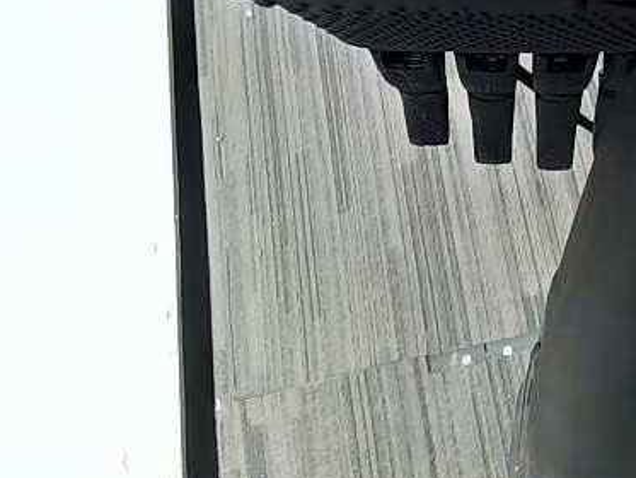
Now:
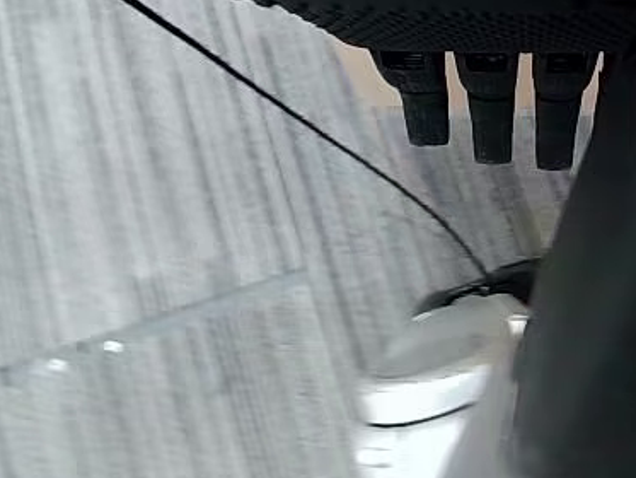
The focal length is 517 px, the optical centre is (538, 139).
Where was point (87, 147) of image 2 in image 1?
[488, 177]
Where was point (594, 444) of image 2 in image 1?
on the gripper
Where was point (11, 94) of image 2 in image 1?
hidden
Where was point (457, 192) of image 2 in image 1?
out of view
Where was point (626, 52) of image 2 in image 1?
on the gripper
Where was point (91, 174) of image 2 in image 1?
[491, 199]
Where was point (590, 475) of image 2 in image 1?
on the gripper
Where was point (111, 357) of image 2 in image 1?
[509, 358]
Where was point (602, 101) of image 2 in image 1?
on the gripper
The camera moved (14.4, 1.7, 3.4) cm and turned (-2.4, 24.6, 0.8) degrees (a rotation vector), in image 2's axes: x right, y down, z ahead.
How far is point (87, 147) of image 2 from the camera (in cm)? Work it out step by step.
Same point in image 1: (488, 177)
Lens distortion: small
Corrected for the turn = (488, 177) rotated by (2.4, -24.6, -0.8) degrees = (239, 162)
Parallax in x = 239 - 87 = 152 px
Pixels from centre = 239 - 538 = -299 px
Depth = (focal length × move right - pixels from centre × move ahead) / parallax = (517 × 14.4 - (-299) × 3.4) / 152 = (7444.8 - (-1016.6)) / 152 = 8461.4 / 152 = 55.7 cm
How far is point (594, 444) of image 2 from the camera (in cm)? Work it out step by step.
Same point in image 1: it moves with the camera, so can't triangulate
Estimated depth ≈ 8.6 cm
